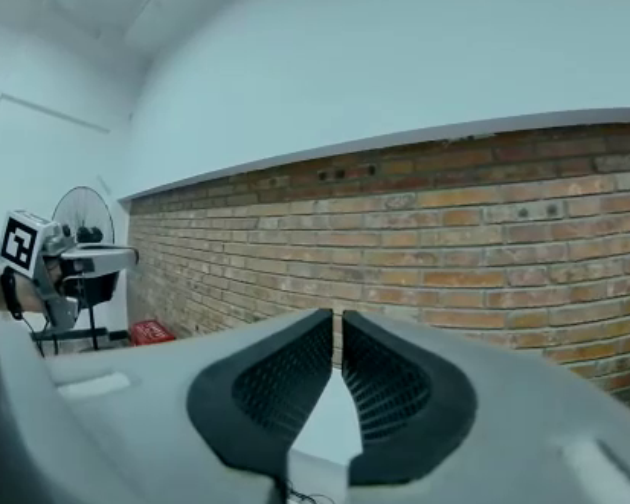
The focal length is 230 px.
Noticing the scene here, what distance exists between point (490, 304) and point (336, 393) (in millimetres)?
469

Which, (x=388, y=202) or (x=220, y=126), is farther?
(x=220, y=126)

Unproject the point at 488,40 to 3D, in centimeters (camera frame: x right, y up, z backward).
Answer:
(45.9, 54.0, -34.3)

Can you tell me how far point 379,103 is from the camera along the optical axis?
53.7 centimetres

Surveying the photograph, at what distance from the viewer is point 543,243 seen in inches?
17.43

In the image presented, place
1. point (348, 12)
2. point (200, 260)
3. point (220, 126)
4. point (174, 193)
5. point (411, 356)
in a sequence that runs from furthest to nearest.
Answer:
point (174, 193)
point (200, 260)
point (220, 126)
point (348, 12)
point (411, 356)

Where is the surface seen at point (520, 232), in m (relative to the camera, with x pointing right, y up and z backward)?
(0.540, 0.024, -0.475)

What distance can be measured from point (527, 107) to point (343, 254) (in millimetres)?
675

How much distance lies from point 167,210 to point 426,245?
68.17 inches

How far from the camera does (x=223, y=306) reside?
116.8 centimetres

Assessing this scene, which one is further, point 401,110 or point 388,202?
point 388,202

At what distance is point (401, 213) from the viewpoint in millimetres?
659

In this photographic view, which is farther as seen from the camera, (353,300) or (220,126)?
(220,126)

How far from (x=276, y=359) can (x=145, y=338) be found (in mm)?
1565

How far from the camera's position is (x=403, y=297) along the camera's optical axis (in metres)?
0.673

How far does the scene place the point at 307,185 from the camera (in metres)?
0.851

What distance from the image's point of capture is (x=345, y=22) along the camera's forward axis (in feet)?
1.866

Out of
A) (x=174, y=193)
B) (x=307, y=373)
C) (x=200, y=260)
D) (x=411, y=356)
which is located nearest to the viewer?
(x=411, y=356)

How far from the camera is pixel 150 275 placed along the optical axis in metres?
1.783

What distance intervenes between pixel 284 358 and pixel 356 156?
75.6 centimetres

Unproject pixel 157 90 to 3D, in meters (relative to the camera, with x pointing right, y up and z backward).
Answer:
(-1.455, 1.327, -1.546)

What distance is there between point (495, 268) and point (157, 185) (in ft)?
5.910

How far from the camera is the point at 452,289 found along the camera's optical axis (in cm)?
59.2
